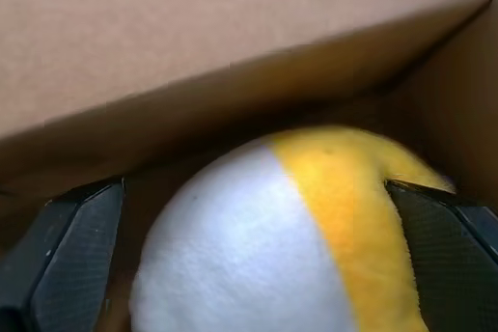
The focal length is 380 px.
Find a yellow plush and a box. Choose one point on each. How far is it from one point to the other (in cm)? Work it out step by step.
Yellow plush: pixel (273, 286), depth ≈ 8.6 cm
Box: pixel (87, 56), depth ≈ 7.9 cm
Offset across the image ≈ 6.4 cm
Depth offset = 8.6 - 7.9 = 0.7 cm
Straight-line distance = sqrt(offset across the image^2 + depth offset^2) = sqrt(6.4^2 + 0.7^2) = 6.4 cm
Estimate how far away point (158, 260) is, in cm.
9.4
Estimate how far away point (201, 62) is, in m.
0.08
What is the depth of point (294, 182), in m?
0.09
